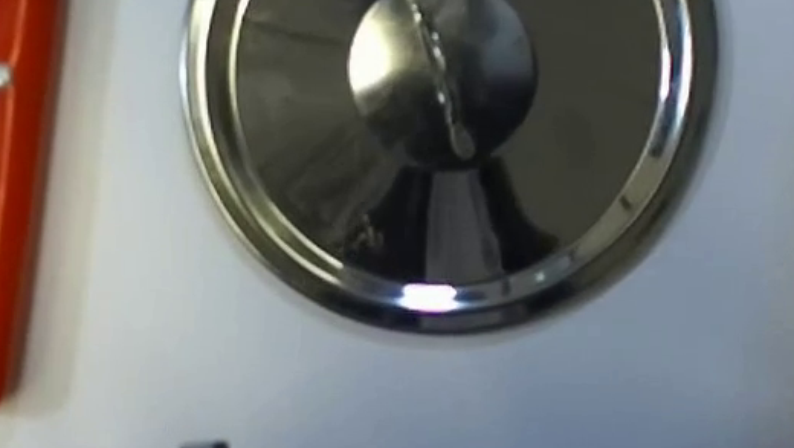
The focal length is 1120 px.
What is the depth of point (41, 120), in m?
0.216
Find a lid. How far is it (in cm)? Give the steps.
Position in the image: (451, 52)
Edges: (185, 71), (715, 71)
Span in pixels = 715 − 185 = 530 px
Actual span ≈ 9.9 cm
Depth = focal length × actual span / span in pixels = 1120 × 9.9 / 530 = 20.9 cm
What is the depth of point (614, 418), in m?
0.223
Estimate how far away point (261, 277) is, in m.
0.224
